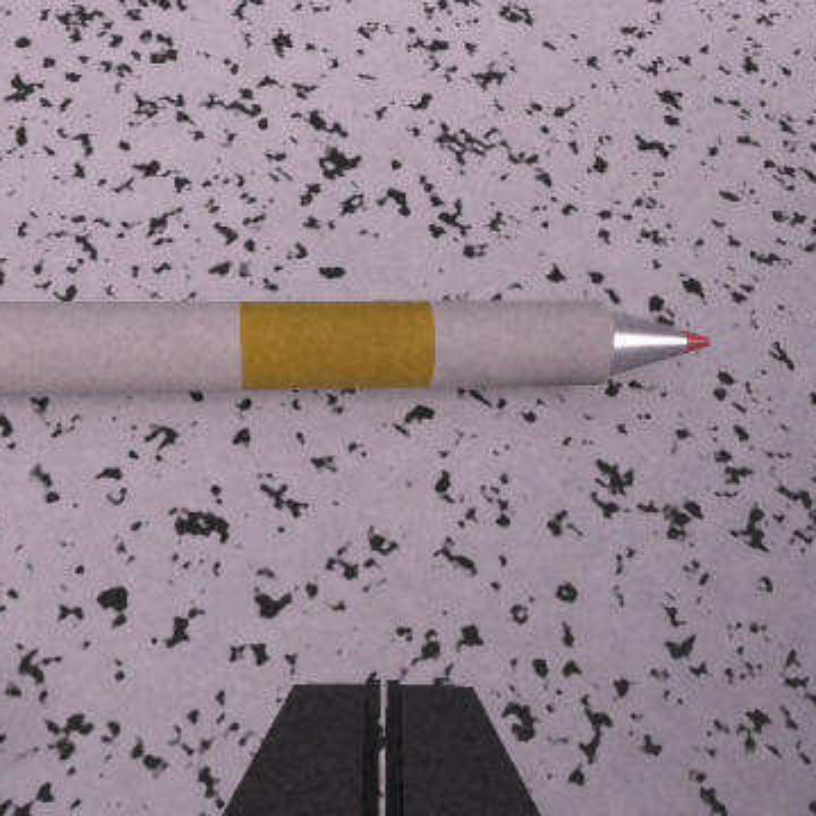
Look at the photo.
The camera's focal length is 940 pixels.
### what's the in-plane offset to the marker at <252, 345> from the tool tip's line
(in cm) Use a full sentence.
For a straight-on approach to the marker at <252, 345>, shift the end effector 2.2 centimeters left and 1.6 centimeters up.

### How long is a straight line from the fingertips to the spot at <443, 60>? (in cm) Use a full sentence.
From the fingertips, the distance to the spot at <443, 60> comes to 16.1 centimeters.

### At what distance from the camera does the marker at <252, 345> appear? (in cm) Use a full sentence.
The camera is separated from the marker at <252, 345> by 15.9 centimeters.

